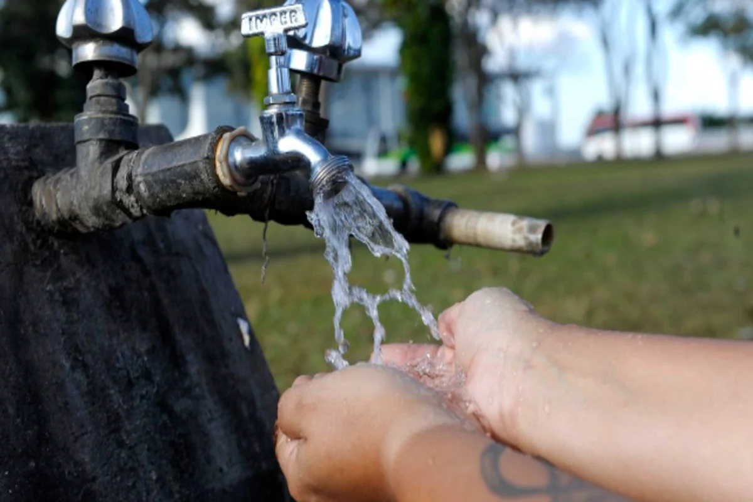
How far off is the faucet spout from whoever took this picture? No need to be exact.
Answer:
0.76m
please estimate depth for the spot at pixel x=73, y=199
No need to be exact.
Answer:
0.83m
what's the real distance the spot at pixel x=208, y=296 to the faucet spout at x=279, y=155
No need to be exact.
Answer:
0.22m
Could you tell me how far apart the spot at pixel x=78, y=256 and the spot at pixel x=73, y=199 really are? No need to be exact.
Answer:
0.05m
